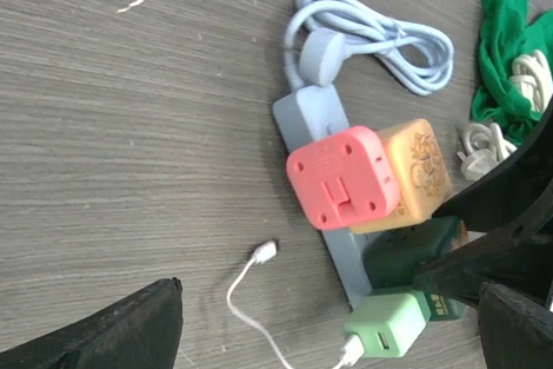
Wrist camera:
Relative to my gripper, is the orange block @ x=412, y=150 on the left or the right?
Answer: right
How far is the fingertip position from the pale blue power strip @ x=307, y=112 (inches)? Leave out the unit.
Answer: 8.0
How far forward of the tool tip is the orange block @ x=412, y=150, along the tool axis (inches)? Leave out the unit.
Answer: 6.0
